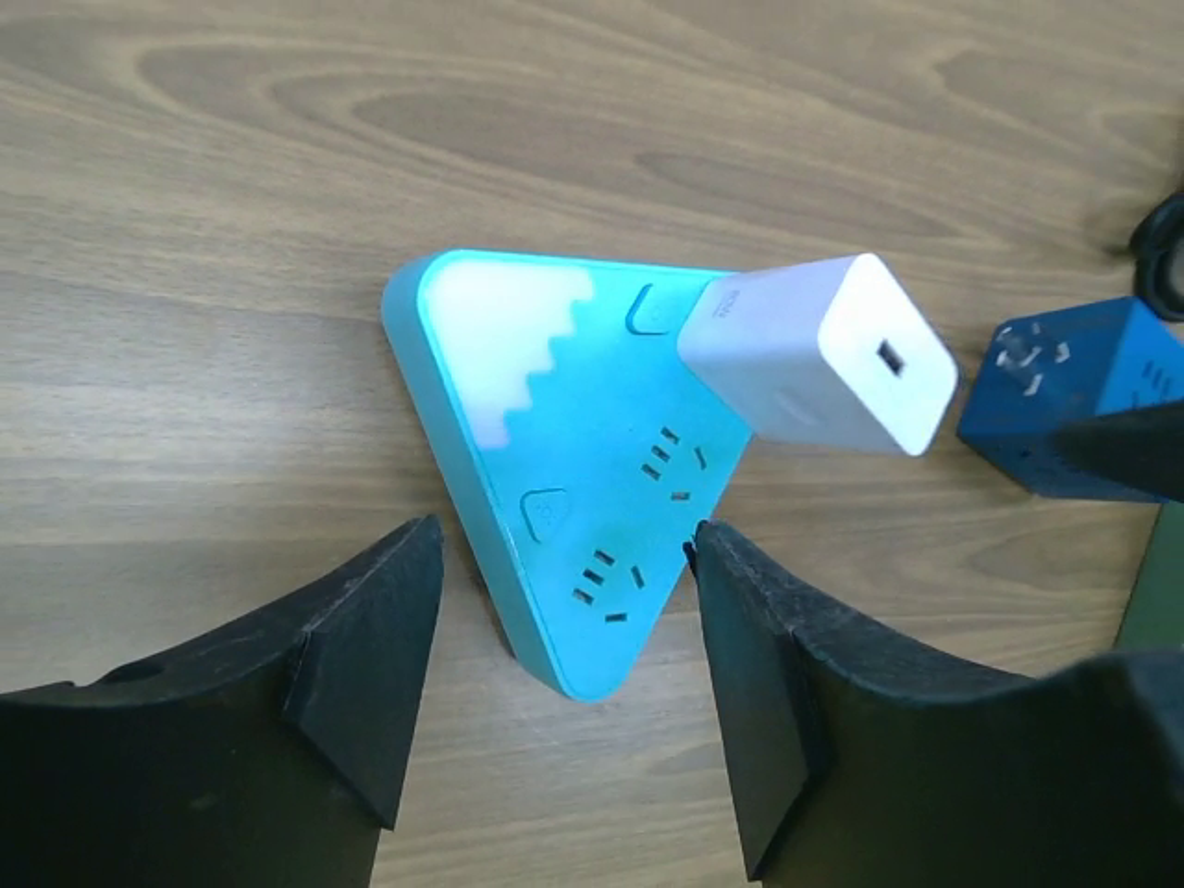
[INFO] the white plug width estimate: 7.5 cm
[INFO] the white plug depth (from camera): 17.1 cm
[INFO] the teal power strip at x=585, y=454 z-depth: 20.4 cm
